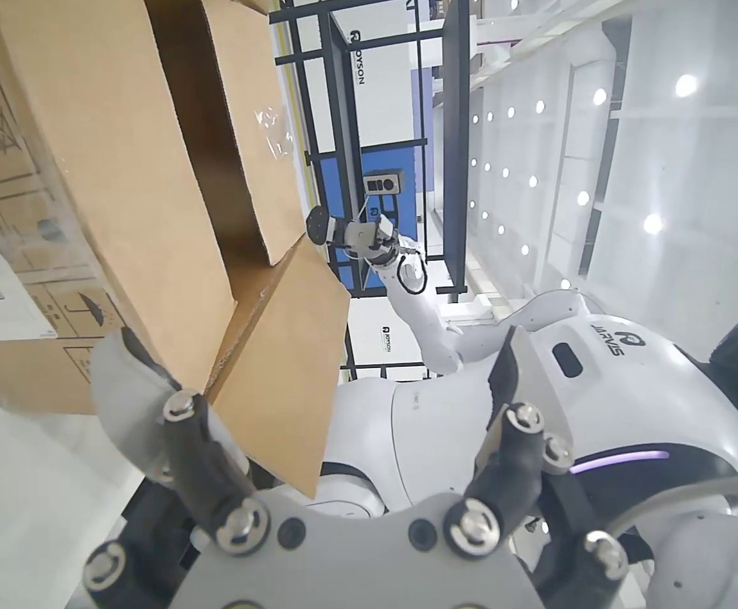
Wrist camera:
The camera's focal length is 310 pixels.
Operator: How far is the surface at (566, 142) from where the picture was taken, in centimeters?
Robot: 443.1 centimeters.
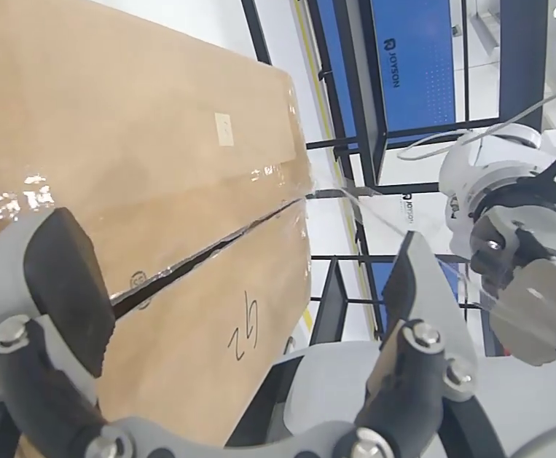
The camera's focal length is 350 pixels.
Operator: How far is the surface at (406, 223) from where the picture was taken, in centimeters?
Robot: 352.3 centimeters.
